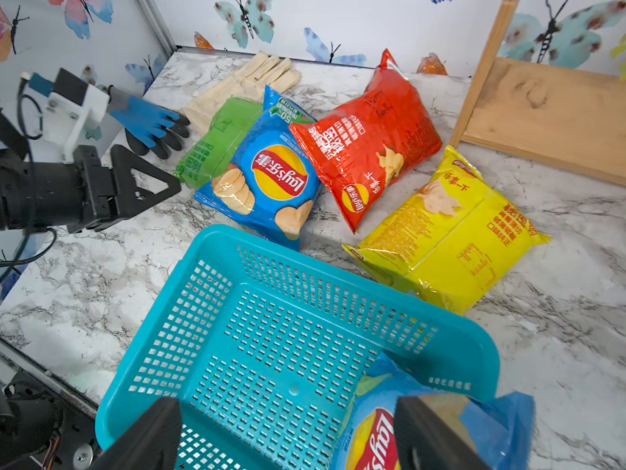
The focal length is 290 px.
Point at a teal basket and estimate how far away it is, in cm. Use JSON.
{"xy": [264, 332], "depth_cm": 41.0}
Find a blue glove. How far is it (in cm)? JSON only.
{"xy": [154, 124], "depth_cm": 60.6}
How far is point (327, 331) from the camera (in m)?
0.396
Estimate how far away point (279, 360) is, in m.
0.392
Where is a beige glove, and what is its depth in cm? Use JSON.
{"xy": [245, 84], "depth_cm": 62.1}
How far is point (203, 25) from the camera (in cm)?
68.5
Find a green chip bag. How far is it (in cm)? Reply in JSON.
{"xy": [208, 158], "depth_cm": 46.7}
